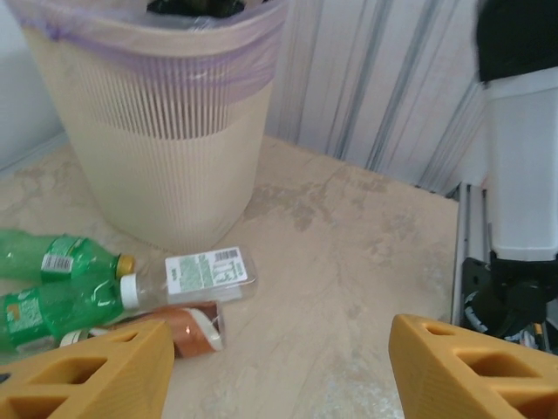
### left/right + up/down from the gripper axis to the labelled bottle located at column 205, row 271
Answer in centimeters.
The gripper should go 8.8 cm to the left and 17.9 cm down.

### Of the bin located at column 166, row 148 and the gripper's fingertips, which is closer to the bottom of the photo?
The gripper's fingertips are nearer the bottom of the photo than the bin located at column 166, row 148.

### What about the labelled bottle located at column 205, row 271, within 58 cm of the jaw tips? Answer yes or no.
yes

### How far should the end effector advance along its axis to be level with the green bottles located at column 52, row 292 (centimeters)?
20.6 cm ahead.

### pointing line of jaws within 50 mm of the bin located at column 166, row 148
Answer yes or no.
no

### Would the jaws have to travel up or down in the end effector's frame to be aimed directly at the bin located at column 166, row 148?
To aim directly at the bin located at column 166, row 148, the end effector must shift, in its own frame, down.

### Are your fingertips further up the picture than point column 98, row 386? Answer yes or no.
Yes.

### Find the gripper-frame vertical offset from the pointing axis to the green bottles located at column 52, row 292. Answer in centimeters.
The up/down offset of the green bottles located at column 52, row 292 from the tool axis, in the end effector's frame, is 16.2 cm down.

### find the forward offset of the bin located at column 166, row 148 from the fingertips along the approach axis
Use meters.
Close to 0.260 m.

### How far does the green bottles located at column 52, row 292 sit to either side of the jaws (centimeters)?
Looks like 23.5 cm to the left.

